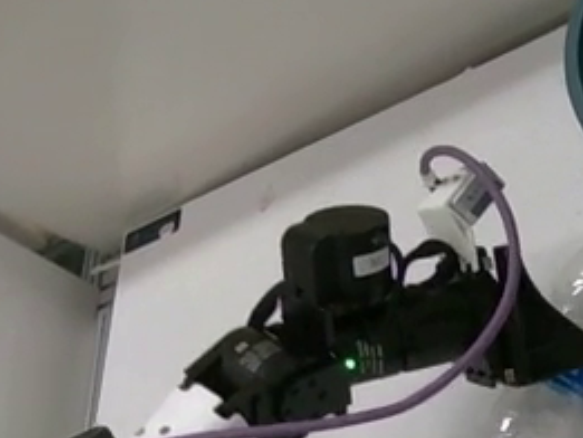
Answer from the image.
Operator: Depth estimate for pixel 186,211, please.
Robot: 115.6 cm
Operator: Judging from the image, how far is pixel 456,419 from pixel 186,211?
Robot: 53.6 cm
Operator: how far away is pixel 34,83 from the camera in this shot
Robot: 98.0 cm
Operator: checking depth order, pixel 456,419 or pixel 65,25 nearer the camera?
Robot: pixel 456,419
Operator: Is it the case that pixel 166,179 is closer to the camera than pixel 479,343? Write 1 for yes and 0 for no.
Robot: 0
